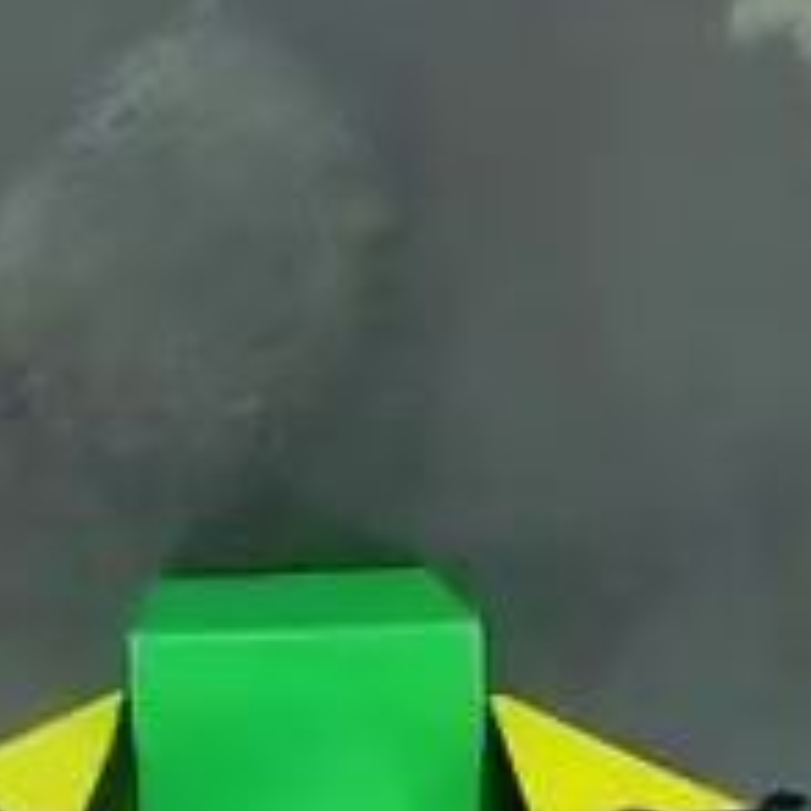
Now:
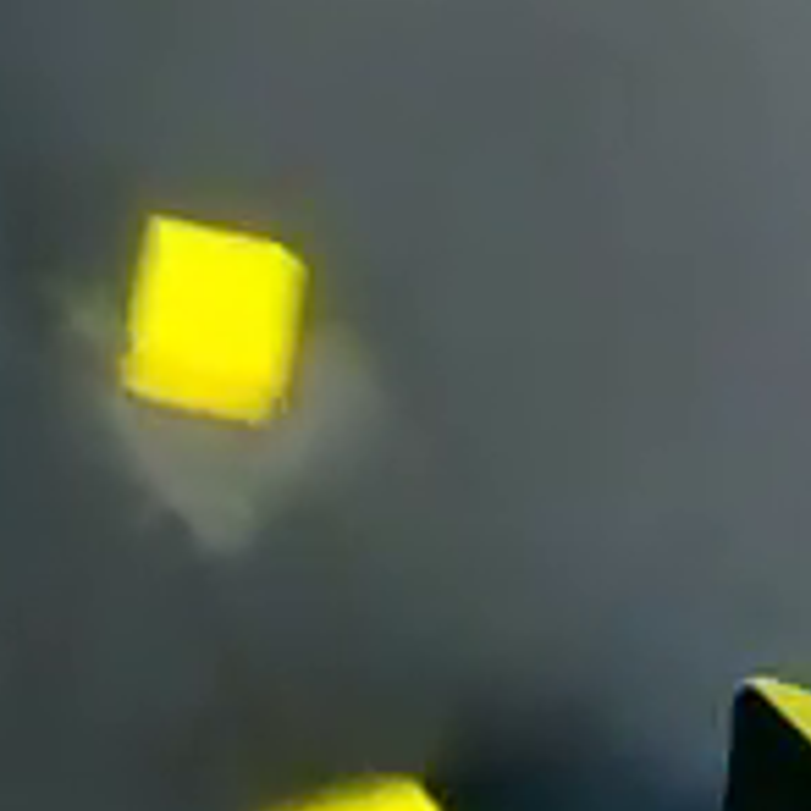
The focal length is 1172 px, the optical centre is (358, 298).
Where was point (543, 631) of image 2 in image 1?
out of view
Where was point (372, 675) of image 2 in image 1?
out of view
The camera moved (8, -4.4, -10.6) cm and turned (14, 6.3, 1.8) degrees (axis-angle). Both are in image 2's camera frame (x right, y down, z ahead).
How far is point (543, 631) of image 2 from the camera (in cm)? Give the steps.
In image 1: out of view, so can't triangulate
Estimated depth ≈ 25.7 cm
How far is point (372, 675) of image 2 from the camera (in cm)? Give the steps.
In image 1: out of view, so can't triangulate
Estimated depth ≈ 24.6 cm
